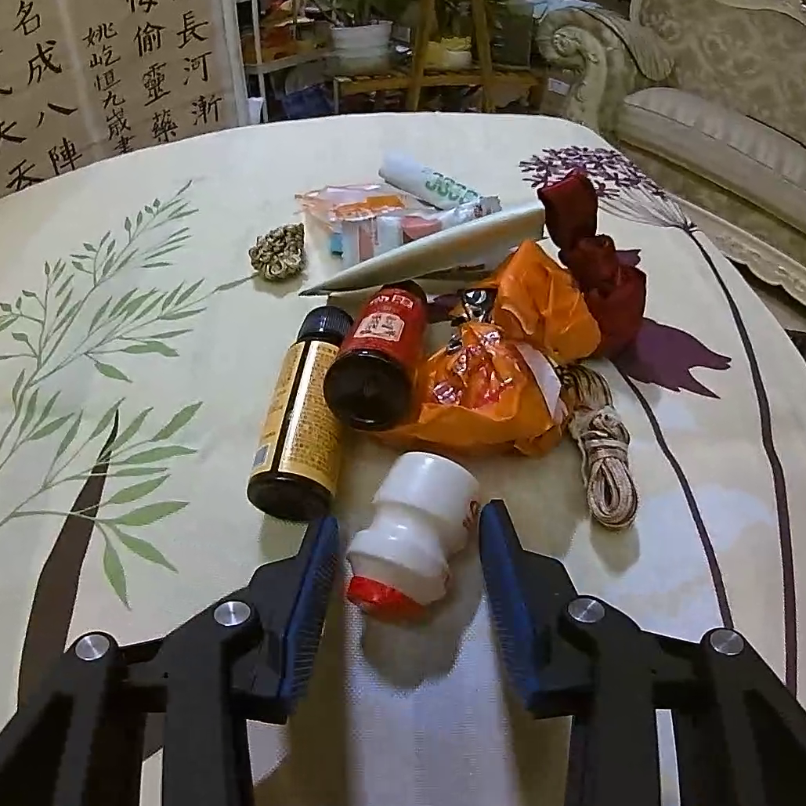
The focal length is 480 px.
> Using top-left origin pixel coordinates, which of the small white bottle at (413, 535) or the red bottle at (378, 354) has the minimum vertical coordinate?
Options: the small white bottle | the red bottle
the red bottle
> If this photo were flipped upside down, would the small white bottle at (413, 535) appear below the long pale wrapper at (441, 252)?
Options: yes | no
no
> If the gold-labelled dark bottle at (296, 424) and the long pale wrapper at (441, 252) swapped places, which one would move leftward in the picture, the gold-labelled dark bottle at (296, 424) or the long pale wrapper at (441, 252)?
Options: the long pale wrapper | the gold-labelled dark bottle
the long pale wrapper
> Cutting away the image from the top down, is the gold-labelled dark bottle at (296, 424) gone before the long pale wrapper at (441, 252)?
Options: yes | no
no
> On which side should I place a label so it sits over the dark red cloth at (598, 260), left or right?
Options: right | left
right
